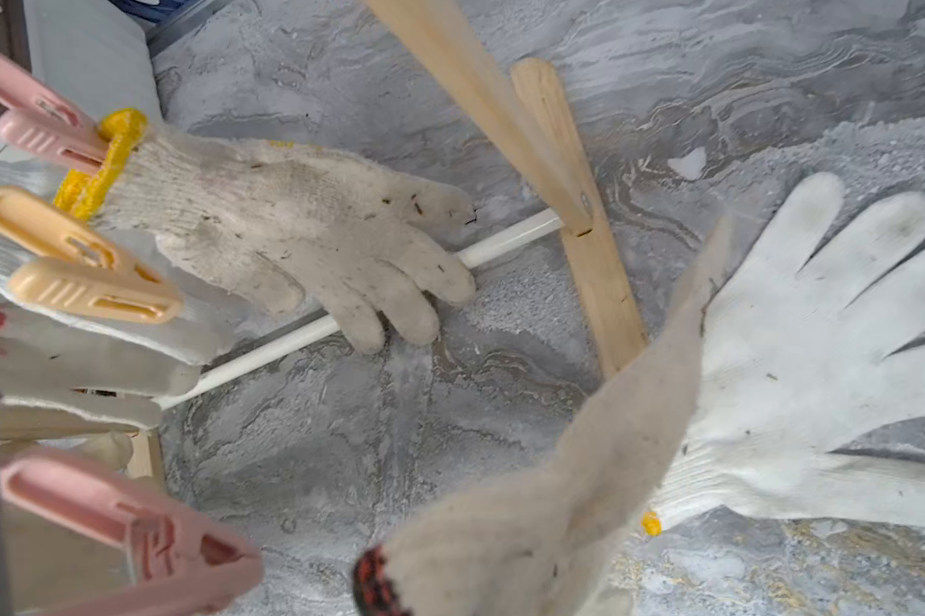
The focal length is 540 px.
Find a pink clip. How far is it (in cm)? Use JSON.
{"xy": [197, 567], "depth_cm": 15.9}
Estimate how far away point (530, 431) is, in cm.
35.8
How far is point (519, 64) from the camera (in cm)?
38.3
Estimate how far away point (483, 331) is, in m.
0.379
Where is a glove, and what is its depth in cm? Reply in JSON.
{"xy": [810, 379], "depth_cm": 29.3}
